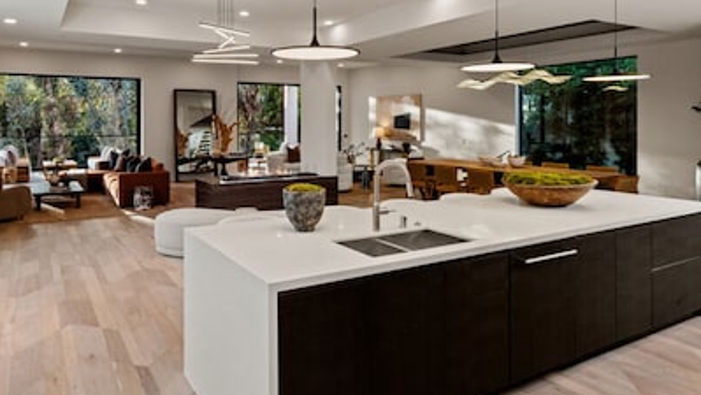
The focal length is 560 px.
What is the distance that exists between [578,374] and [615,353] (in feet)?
1.46

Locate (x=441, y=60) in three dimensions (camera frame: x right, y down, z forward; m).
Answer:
(1.75, -2.70, 11.17)

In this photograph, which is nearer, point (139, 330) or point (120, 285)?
point (139, 330)

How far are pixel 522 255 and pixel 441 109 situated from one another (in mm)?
9387

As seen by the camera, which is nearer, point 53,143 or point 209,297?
point 209,297

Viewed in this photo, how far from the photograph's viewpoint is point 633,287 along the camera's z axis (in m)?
3.42

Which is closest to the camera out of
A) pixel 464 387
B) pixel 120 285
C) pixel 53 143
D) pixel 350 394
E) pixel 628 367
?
pixel 350 394

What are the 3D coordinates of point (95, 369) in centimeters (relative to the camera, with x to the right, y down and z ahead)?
(-141, 95, 297)

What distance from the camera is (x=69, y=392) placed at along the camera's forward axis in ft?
8.87

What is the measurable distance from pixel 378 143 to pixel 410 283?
405 inches

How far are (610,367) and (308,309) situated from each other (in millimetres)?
2052

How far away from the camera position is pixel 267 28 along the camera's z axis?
316 inches

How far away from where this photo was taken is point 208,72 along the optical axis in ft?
38.5

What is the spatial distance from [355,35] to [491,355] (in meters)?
5.94

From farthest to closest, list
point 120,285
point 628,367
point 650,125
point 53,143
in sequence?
point 53,143 → point 650,125 → point 120,285 → point 628,367

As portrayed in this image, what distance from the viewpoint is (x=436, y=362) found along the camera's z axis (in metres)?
2.44

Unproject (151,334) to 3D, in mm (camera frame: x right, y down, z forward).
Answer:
(-1289, 886, 3509)

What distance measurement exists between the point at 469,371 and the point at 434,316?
1.23ft

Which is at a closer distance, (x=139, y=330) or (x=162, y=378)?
(x=162, y=378)

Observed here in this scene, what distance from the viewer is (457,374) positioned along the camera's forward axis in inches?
99.7

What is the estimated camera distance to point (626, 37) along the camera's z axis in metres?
8.69

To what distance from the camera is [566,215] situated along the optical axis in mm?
3418

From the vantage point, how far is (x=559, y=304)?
2939mm
